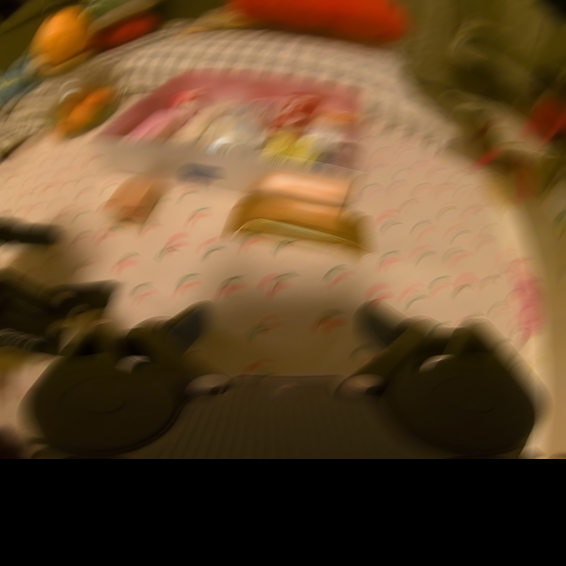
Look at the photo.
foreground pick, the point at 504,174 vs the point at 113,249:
point at 113,249
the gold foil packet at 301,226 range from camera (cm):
19.1
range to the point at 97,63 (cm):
38.0
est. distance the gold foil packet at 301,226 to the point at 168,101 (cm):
27.4
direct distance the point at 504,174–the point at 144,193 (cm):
144.3
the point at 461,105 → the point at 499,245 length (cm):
173.1
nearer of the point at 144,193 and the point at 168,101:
point at 144,193
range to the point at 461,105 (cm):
130.1
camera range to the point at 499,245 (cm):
21.8
